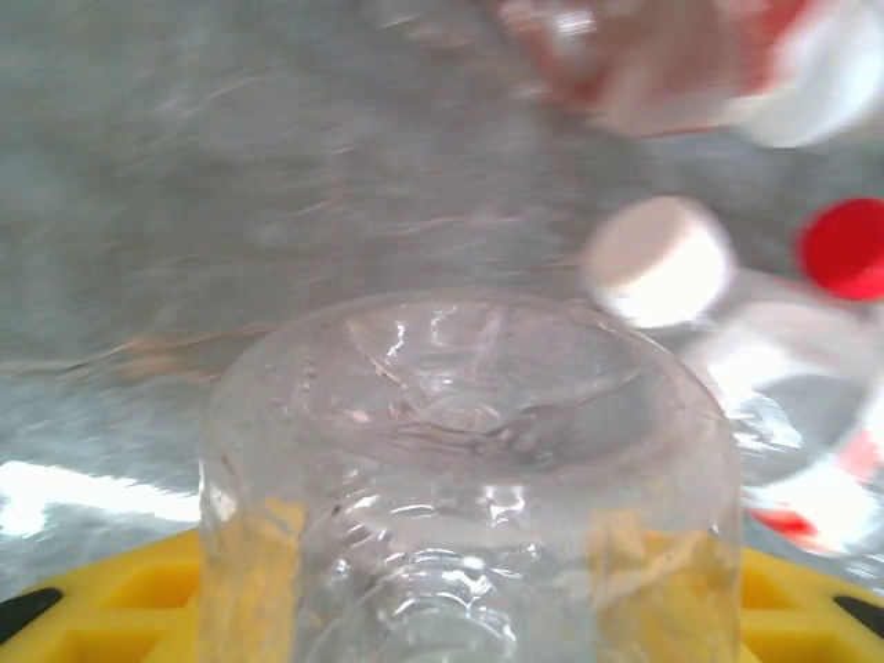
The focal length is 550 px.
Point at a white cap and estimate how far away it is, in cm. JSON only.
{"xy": [660, 260], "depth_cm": 12.6}
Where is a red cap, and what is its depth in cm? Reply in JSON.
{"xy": [844, 245], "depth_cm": 17.1}
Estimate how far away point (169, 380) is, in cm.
12.8
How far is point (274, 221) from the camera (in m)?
0.131
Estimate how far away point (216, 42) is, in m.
0.118
